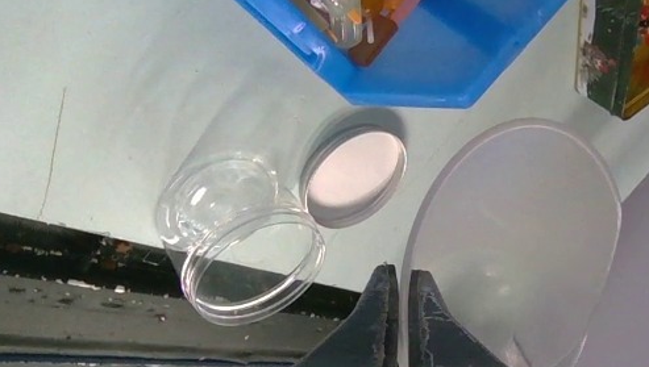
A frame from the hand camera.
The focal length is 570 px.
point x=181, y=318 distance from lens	41.3 cm.
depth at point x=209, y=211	37.2 cm.
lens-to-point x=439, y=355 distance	8.4 cm.
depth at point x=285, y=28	25.7 cm.
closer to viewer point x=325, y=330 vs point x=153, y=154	Point x=153, y=154.
